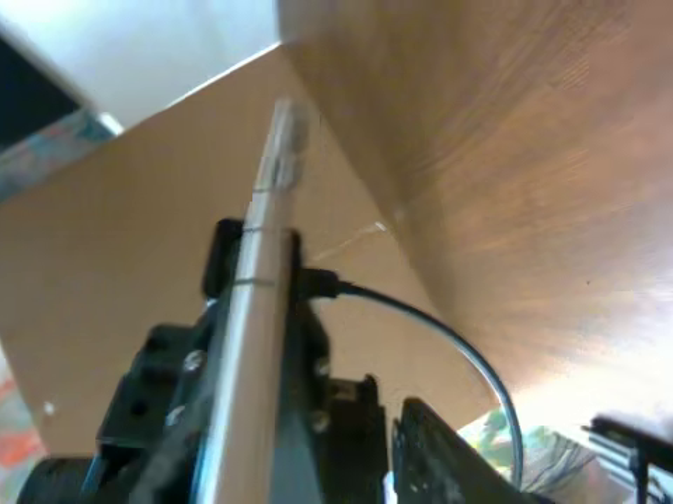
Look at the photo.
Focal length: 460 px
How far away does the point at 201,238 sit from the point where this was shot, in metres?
0.870
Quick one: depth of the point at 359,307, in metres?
0.870
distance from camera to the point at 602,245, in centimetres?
34.8
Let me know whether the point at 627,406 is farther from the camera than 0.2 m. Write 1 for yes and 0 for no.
1
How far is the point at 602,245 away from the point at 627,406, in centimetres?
18.6
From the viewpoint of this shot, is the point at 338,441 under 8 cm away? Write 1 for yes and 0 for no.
0
